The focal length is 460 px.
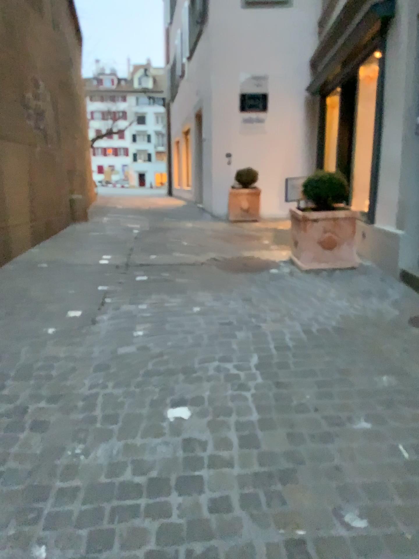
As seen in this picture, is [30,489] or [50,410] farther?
[50,410]

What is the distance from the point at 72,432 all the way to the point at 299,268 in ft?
9.75

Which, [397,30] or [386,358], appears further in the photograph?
[397,30]

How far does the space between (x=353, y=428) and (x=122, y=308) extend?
203 cm

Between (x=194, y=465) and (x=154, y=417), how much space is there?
39cm

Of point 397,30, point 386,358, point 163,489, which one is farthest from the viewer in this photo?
point 397,30

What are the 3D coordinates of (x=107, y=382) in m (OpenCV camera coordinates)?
(-0.54, 0.57, 2.43)

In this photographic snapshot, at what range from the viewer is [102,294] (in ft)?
12.5

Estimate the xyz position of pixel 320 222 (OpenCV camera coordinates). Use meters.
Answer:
(1.06, -0.48, 4.32)

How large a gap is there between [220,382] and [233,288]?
63.1 inches

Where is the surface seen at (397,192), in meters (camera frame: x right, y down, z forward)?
(1.73, -0.75, 4.22)

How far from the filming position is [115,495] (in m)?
1.64

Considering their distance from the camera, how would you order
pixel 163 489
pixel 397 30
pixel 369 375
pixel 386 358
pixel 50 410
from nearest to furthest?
pixel 163 489 → pixel 50 410 → pixel 369 375 → pixel 386 358 → pixel 397 30

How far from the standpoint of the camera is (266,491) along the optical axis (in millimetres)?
1641

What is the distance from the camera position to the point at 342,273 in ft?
14.0

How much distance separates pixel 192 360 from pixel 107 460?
91 cm

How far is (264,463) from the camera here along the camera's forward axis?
1.79 meters

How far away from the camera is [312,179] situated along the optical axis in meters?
4.56

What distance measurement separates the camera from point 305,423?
204 centimetres

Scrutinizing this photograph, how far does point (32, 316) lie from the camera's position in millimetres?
3307

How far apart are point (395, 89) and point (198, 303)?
2683 millimetres

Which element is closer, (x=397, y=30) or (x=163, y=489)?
(x=163, y=489)

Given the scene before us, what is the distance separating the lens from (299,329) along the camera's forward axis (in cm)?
302
